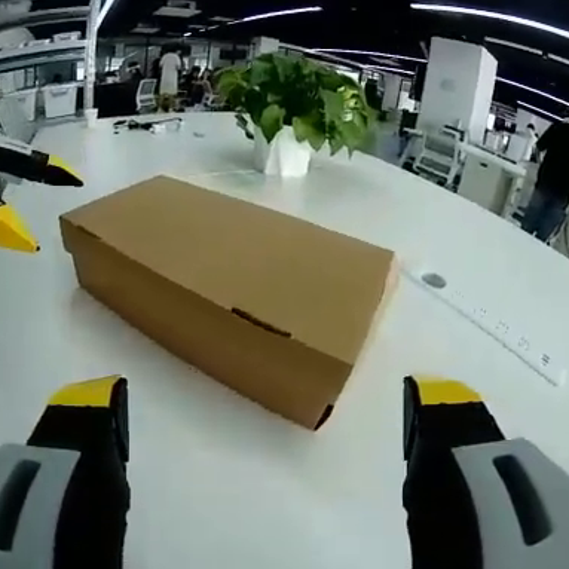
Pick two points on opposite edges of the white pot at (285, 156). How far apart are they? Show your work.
True size ≈ 13.9 cm
Opposite edges: (254, 151), (312, 151)
Size in pixels = 312 − 254 = 58 px
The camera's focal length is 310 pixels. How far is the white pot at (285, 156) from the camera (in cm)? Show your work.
Depth = focal length × true size / size in pixels = 310 × 13.9 / 58 = 74.3 cm
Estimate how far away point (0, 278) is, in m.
0.29
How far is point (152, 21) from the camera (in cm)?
515.9
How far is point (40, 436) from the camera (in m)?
0.06
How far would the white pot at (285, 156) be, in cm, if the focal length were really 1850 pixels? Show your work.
Depth = focal length × true size / size in pixels = 1850 × 13.9 / 58 = 443.4 cm
